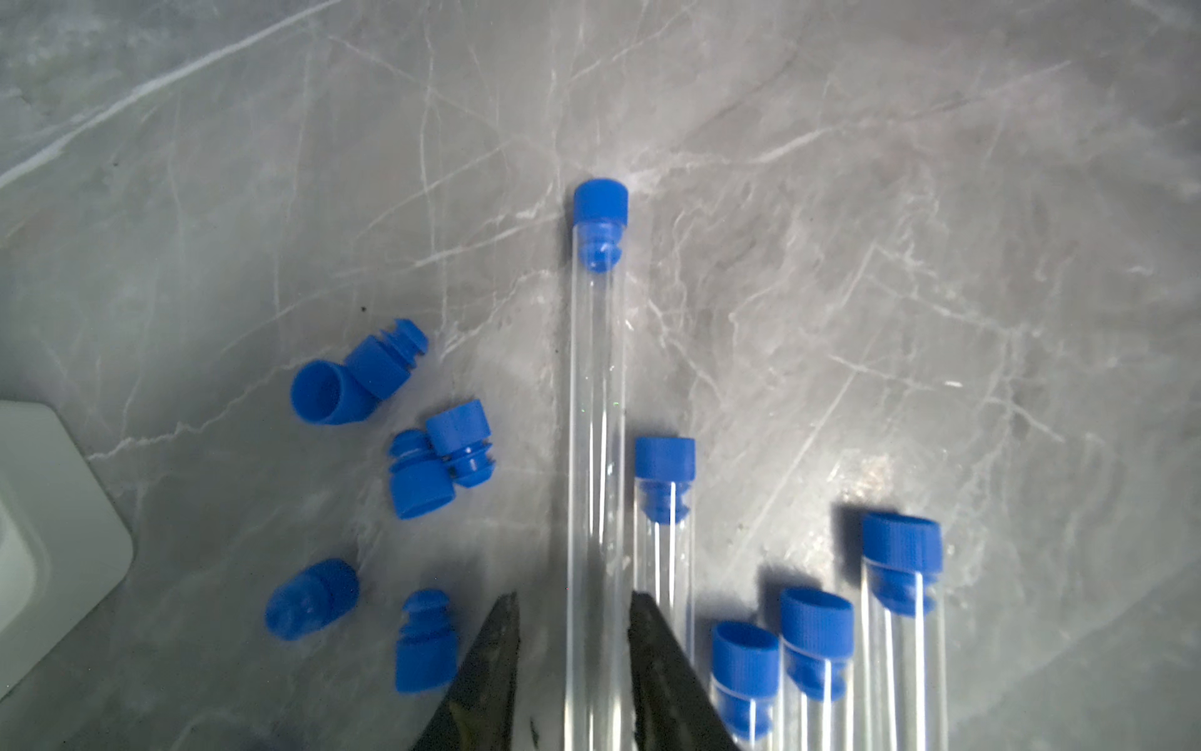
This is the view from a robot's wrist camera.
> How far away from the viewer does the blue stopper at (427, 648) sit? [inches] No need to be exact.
~4 inches
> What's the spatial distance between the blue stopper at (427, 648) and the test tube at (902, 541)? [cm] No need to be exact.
~12 centimeters
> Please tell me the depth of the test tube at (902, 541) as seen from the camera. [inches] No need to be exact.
~4 inches
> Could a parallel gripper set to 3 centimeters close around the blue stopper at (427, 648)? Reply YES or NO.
YES
